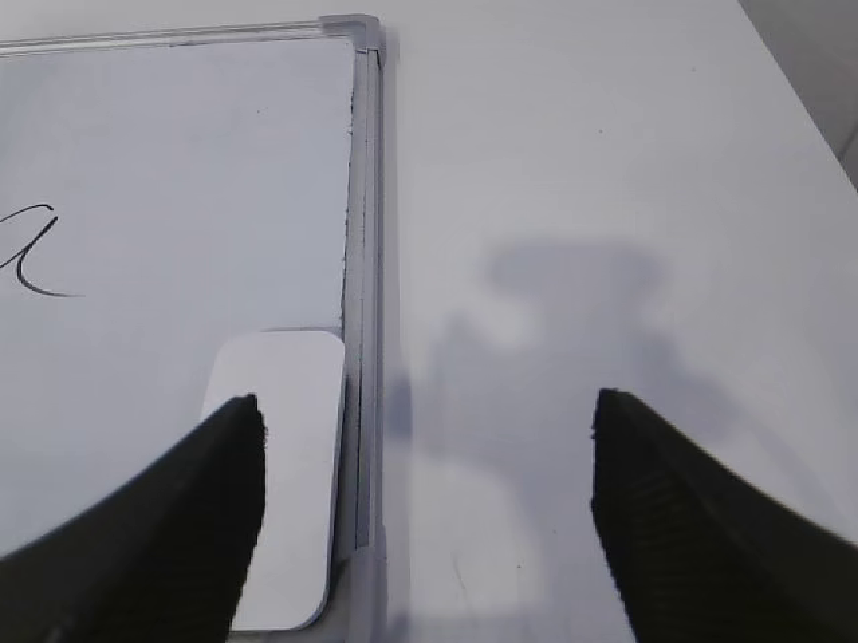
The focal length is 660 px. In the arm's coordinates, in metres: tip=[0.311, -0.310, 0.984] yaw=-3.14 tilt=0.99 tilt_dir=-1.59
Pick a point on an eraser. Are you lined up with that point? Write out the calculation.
Eraser: at (288, 469)
Spot straight below the gripper: (402, 598)
Offset right in the picture ≈ -0.048 m
Offset up in the picture ≈ 0.044 m
Picture right, in the arm's axes = (cos(yaw), sin(yaw)) = (cos(-3.14), sin(-3.14)) = (-1.000, -0.002)
Picture up, in the arm's axes = (-sin(yaw), cos(yaw)) = (0.002, -1.000)
Move = offset right × picture right + offset up × picture up = -0.048 × (-1.000, -0.002) + 0.044 × (0.002, -1.000) = (0.048, -0.044) m
Goal = tip + move = (0.311, -0.310) + (0.048, -0.044) = (0.359, -0.354) m
Distance to move = √(0.048² + (-0.044)²) = 0.065 m
Lined up (within 0.02 m)? 0.065 ≥ 0.02, so no
